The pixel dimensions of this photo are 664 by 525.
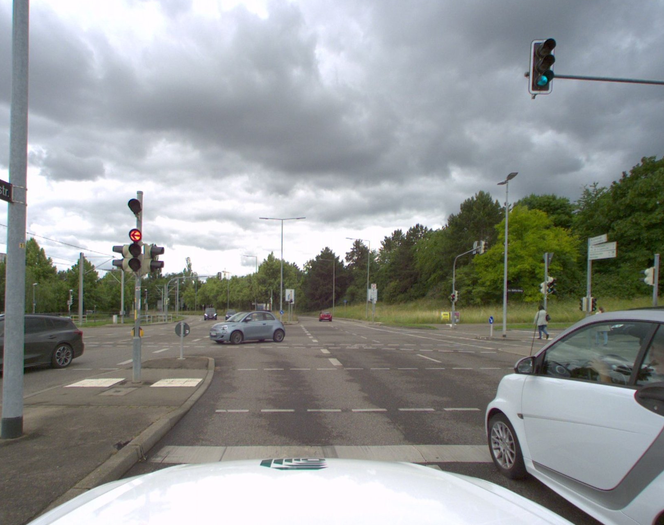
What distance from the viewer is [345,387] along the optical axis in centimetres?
764

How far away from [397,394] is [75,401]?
5511 mm

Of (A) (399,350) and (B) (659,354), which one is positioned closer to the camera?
(B) (659,354)

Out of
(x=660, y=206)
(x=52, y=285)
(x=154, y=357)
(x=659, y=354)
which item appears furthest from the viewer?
(x=52, y=285)

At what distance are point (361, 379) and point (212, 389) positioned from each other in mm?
3163

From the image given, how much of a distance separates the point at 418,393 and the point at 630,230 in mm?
52148

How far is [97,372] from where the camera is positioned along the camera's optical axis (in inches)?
356

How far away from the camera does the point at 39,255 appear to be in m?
58.3

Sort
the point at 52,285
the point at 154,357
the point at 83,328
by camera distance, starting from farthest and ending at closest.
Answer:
1. the point at 52,285
2. the point at 154,357
3. the point at 83,328

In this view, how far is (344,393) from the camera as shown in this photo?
699 cm

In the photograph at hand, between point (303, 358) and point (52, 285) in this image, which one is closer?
point (303, 358)

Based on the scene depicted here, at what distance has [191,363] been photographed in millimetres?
10034

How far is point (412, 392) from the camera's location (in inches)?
284

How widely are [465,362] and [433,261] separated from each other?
55.3 m

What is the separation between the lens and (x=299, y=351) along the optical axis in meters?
14.2

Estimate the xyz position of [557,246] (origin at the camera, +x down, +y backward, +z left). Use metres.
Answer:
(-1.39, -46.30, -23.88)

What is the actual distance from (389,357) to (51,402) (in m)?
9.14

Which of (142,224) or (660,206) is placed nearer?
(142,224)

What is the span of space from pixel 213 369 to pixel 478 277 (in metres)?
46.3

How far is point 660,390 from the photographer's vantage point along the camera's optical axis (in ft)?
7.50

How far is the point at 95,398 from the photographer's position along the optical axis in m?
6.12

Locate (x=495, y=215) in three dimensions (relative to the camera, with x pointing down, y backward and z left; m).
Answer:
(-5.68, -55.15, -20.65)

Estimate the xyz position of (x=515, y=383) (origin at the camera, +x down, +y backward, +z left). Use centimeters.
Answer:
(104, -353, -156)
